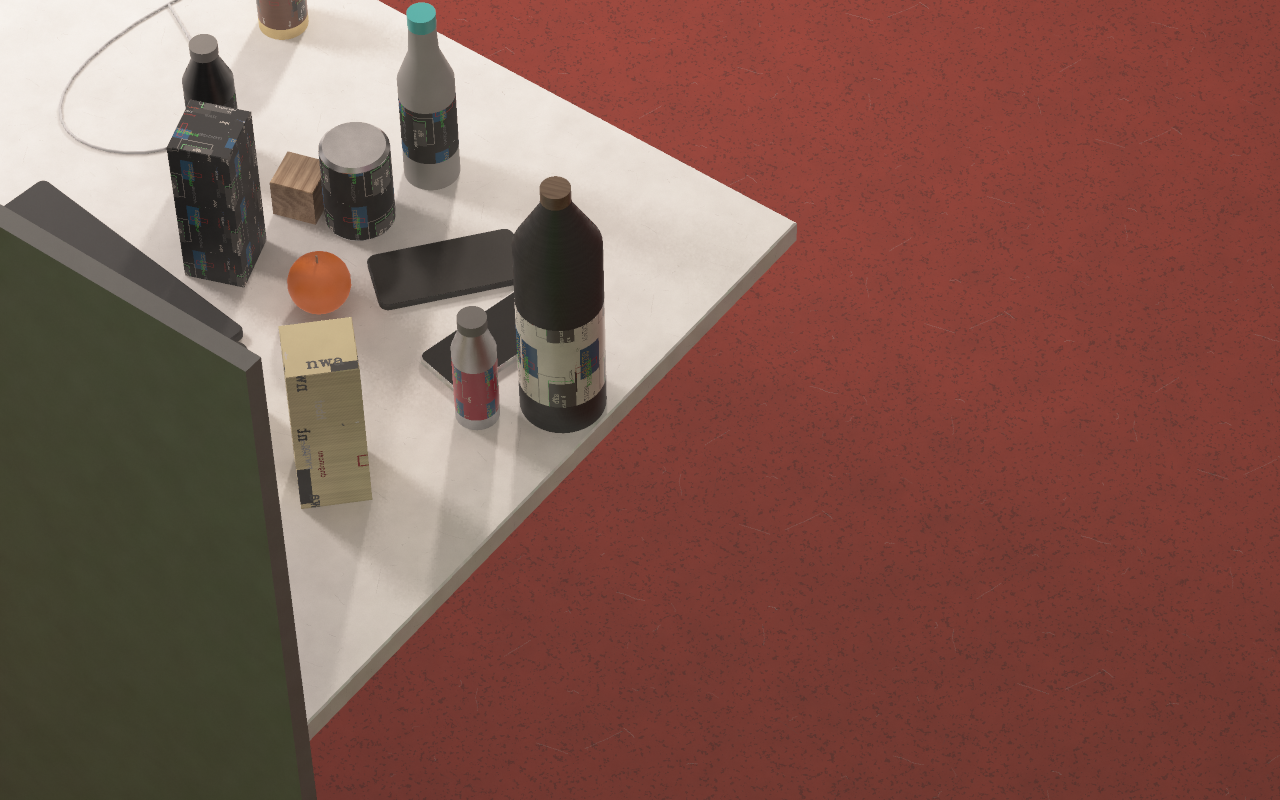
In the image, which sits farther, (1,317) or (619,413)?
(619,413)

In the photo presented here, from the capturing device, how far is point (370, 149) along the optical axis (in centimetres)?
403.0

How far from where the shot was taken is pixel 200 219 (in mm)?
3992

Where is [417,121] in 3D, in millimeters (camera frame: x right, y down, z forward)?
(-230, -288, 4066)

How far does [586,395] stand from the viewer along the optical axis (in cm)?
389.3

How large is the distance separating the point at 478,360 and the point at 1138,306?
125.3 cm

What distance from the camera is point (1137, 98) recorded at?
16.620ft

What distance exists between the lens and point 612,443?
4701 mm

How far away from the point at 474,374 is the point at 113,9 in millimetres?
741

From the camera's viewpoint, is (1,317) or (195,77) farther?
(195,77)

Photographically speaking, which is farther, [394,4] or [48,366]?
[394,4]

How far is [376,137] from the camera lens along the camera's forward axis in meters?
4.041

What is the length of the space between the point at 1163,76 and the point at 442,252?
1.373 m

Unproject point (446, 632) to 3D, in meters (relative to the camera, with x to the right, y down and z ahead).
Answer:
(-0.223, 0.268, 4.520)

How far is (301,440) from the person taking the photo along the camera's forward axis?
378.7cm

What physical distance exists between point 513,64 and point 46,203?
112.1 centimetres

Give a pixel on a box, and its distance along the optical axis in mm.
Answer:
[326, 412], 3761 mm

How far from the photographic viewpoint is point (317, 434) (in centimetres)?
378.4
